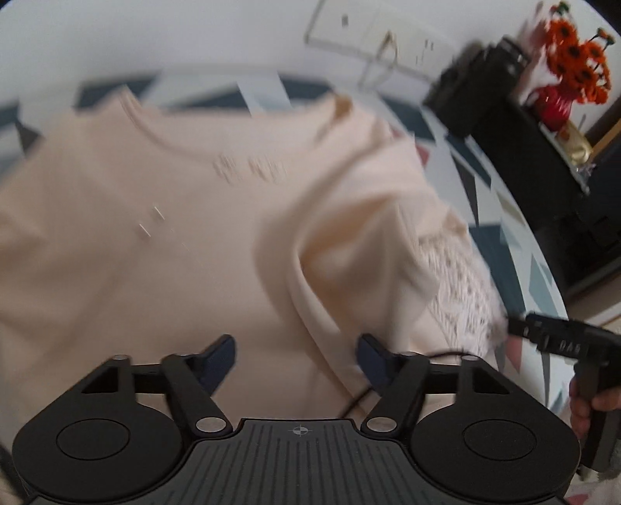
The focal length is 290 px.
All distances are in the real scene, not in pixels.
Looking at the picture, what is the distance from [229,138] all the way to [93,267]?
16.7 cm

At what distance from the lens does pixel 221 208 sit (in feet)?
0.686

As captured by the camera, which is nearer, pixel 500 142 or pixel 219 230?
pixel 219 230

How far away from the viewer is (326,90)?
362mm

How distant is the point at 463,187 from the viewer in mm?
369

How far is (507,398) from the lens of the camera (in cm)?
6.0

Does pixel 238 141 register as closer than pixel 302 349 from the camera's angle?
No

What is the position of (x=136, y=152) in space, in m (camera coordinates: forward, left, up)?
(0.202, 0.138, 0.100)

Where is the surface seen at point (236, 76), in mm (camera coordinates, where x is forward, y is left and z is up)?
(310, 83, 253)

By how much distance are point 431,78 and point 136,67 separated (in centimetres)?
49.8

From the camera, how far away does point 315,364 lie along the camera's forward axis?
0.593ft

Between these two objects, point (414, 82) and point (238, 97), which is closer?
point (238, 97)

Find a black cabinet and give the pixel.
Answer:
[543, 163]

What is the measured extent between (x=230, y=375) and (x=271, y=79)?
36.2cm

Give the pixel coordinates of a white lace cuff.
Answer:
(461,283)

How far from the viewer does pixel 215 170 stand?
222 millimetres

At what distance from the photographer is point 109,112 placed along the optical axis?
0.655 feet

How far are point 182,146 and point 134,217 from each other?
8.5 centimetres

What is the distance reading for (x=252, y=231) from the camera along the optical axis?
20.9 centimetres
